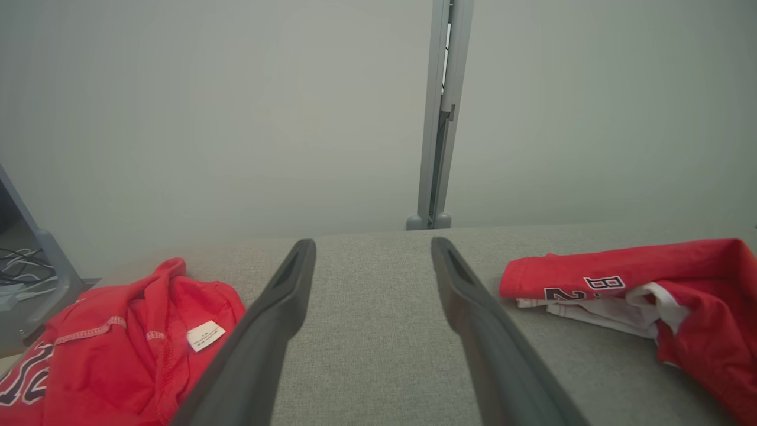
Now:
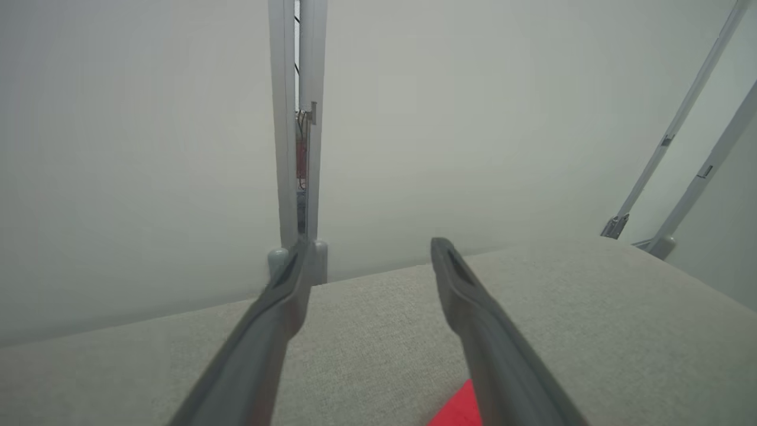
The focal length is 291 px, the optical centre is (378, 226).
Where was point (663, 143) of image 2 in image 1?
out of view
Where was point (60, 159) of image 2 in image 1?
[298, 146]
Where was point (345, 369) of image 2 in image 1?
[478, 260]
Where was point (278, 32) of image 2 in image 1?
[434, 58]
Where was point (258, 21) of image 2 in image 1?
[421, 53]
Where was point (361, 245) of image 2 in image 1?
[478, 221]
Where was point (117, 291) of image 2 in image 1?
[311, 235]
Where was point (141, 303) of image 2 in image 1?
hidden
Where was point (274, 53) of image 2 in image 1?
[430, 73]
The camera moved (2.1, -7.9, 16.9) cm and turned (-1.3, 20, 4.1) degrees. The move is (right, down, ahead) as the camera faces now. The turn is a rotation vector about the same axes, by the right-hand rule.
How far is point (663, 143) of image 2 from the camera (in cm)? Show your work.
Match in image 1: out of view, so can't triangulate
Depth by eye ≈ 80.1 cm
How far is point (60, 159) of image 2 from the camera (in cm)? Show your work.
Match in image 1: (298, 146)
Lens distortion: too large to triangulate
Depth by eye ≈ 34.6 cm
